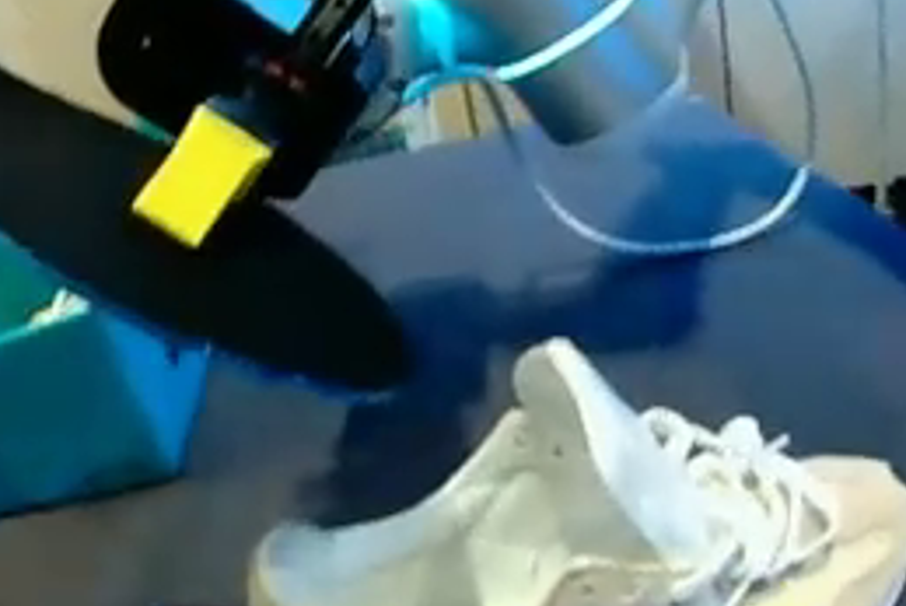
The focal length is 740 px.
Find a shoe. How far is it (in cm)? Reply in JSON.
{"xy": [575, 600], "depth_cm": 22.2}
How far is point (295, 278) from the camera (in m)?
0.20
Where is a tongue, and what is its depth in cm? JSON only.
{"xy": [620, 485], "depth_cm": 20.9}
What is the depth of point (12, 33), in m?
2.11
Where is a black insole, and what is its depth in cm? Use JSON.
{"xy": [40, 169], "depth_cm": 15.9}
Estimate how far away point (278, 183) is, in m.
0.28
